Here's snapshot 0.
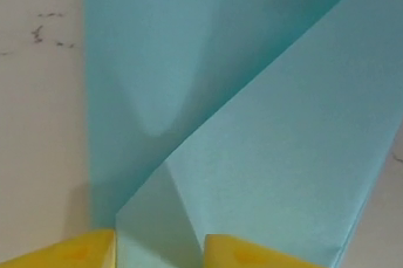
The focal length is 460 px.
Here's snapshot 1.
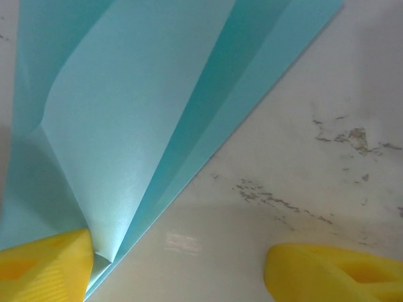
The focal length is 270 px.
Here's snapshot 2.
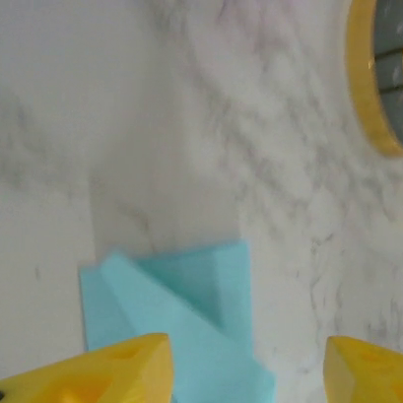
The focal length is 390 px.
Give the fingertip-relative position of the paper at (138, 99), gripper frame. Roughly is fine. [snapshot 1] The paper at (138, 99) is 1 centimeter to the left, 5 centimeters up and 1 centimeter forward.
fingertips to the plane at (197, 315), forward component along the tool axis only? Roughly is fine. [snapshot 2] Close to 7 centimeters.
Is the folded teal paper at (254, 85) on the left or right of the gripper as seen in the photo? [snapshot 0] Right!
